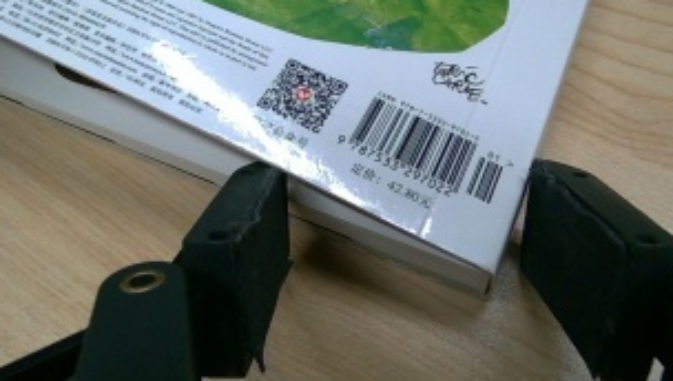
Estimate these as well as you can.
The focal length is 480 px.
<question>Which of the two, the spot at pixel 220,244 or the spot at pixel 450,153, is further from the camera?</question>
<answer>the spot at pixel 450,153</answer>
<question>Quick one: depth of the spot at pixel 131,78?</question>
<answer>9.4 cm</answer>
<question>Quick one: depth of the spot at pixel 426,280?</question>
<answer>10.7 cm</answer>
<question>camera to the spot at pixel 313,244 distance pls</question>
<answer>11.4 cm</answer>
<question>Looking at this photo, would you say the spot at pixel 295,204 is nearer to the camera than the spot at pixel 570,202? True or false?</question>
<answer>false</answer>
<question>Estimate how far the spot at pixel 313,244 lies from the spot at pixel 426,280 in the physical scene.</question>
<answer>2.7 cm</answer>
